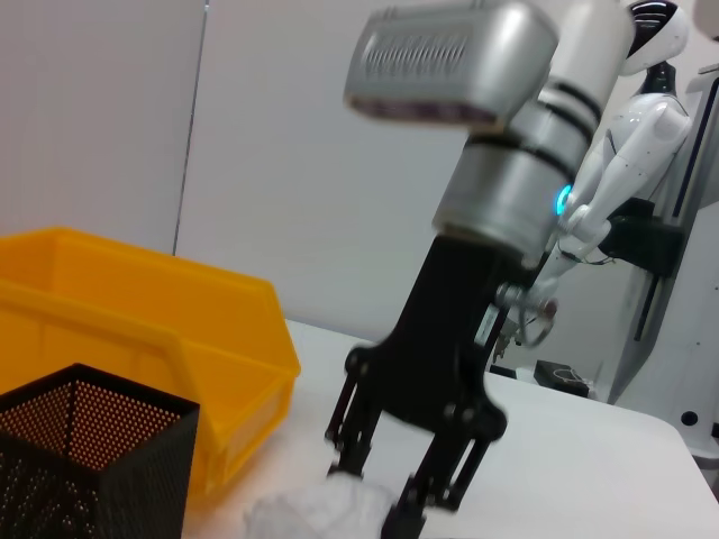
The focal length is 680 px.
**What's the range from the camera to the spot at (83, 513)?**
10.3in

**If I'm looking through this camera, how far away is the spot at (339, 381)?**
25.8in

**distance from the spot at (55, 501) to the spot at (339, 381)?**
15.9in

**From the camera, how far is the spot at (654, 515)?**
20.6in

